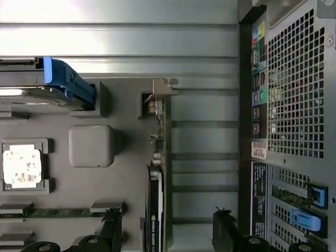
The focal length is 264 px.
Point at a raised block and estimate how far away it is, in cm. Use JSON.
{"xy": [91, 145], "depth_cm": 17.6}
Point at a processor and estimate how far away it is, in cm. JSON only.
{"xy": [21, 164], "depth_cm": 29.7}
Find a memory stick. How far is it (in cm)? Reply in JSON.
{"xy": [53, 211], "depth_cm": 30.4}
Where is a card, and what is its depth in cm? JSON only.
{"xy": [155, 202], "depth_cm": 24.2}
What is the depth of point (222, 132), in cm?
32.1
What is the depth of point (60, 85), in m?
0.166
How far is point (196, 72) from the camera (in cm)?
31.9
